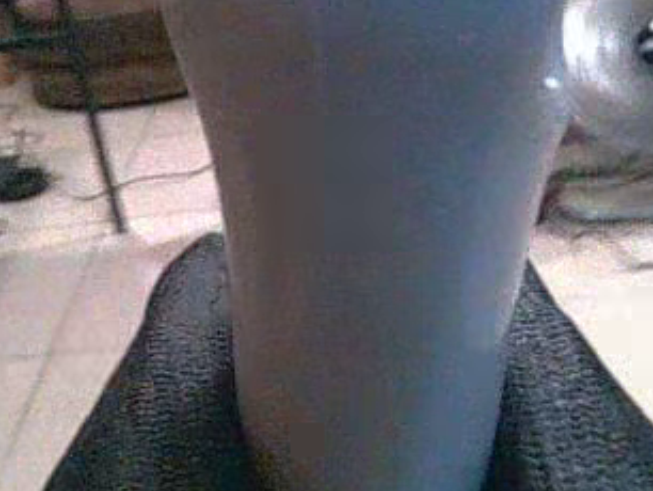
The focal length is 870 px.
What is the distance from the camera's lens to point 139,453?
0.194ft

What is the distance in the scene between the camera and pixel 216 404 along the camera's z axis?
0.063 m

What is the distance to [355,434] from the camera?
0.057m

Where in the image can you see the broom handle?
[372,90]

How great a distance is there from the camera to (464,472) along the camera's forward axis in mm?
61
